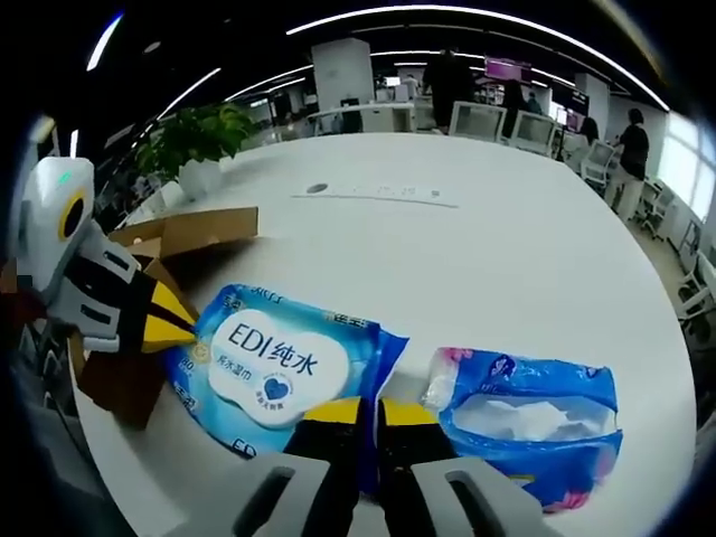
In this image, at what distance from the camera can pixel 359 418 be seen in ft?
0.288

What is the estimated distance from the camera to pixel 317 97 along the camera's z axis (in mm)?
4018

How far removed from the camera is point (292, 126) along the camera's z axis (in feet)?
13.267

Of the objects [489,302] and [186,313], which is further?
[489,302]

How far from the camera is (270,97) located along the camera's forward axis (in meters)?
3.969

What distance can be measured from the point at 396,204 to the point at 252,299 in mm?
245

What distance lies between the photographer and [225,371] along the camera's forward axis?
13.3cm

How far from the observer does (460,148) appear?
1.882 feet

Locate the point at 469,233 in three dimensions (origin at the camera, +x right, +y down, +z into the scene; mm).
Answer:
(124, -66, 269)

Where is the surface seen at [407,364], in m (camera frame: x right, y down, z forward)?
(0.028, 0.057, 0.165)

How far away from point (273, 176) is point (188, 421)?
1.833 ft

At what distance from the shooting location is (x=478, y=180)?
1.280 feet

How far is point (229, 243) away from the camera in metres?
0.313

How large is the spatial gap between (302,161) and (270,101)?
581.7cm

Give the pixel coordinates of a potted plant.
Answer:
[196, 140]

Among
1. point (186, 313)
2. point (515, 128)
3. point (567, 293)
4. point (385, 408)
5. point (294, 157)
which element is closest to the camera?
point (385, 408)

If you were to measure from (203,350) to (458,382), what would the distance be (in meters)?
0.176

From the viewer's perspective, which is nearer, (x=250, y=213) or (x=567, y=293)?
(x=567, y=293)
